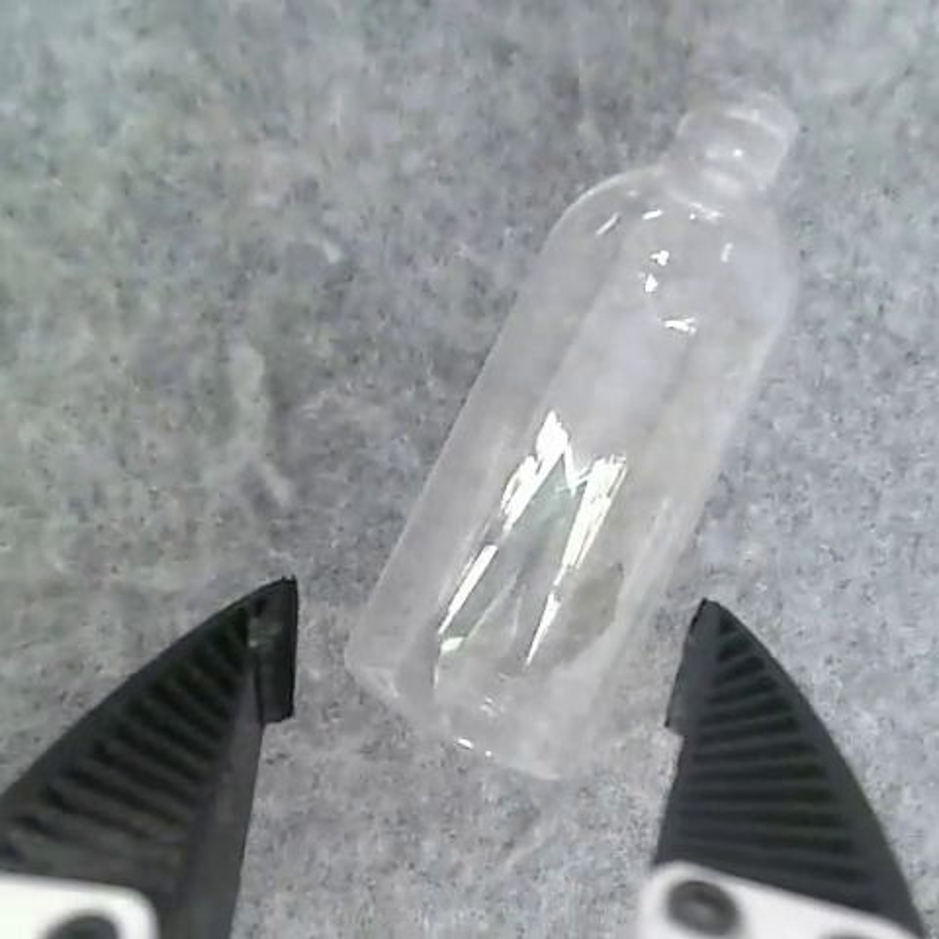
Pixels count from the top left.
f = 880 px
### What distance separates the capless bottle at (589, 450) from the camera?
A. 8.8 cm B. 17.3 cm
B

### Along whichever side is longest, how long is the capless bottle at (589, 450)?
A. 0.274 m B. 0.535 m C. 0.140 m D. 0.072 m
C

